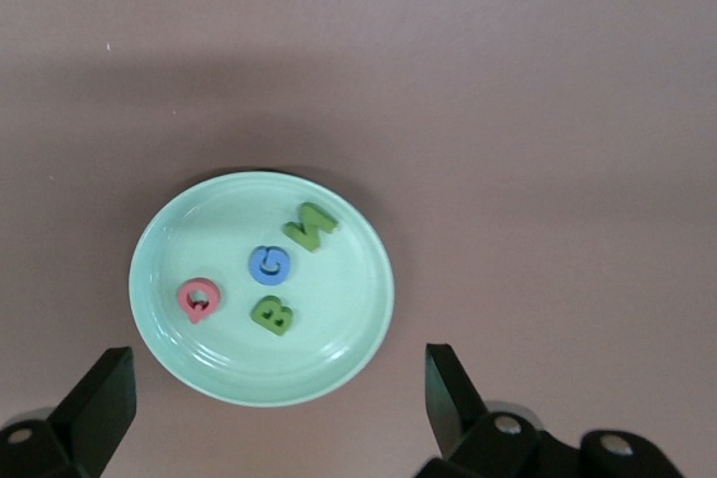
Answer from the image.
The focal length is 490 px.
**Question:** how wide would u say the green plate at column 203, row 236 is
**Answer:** 8 inches

